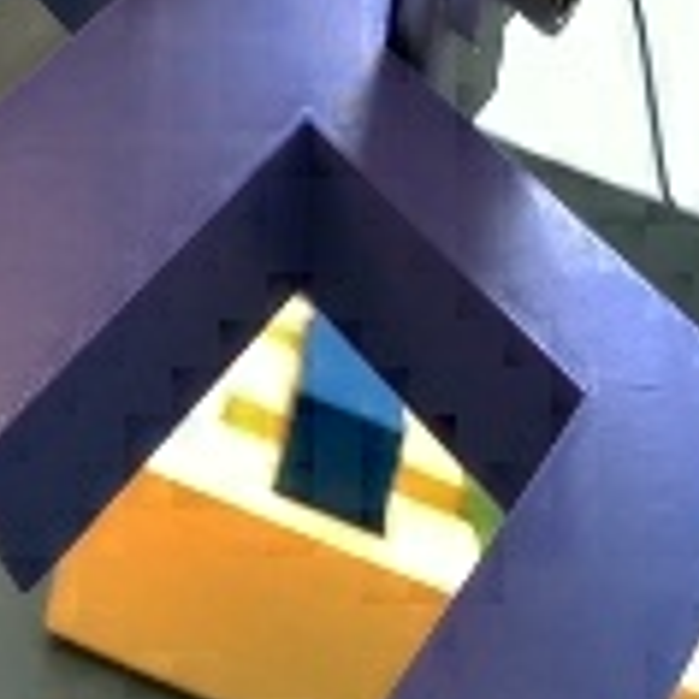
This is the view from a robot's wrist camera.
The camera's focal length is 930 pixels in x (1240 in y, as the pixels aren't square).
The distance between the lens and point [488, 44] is 4.9 inches.
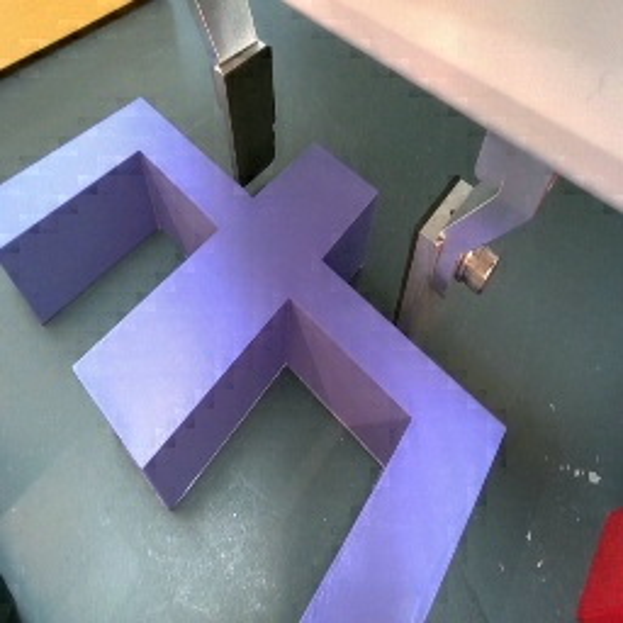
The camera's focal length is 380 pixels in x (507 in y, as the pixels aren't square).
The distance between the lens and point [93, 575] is 4.1 inches.
